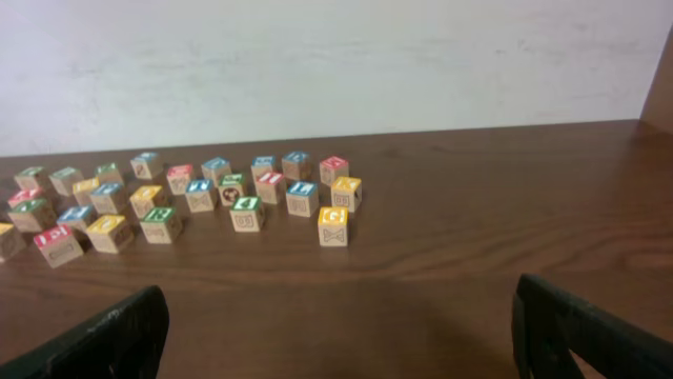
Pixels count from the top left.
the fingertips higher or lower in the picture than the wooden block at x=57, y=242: Lower
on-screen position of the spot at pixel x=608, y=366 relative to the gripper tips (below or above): Below
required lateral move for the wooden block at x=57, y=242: Left
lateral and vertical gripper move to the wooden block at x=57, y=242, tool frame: Left: 29.1 centimetres, down: 12.9 centimetres
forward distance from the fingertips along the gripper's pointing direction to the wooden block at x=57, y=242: 22.5 centimetres
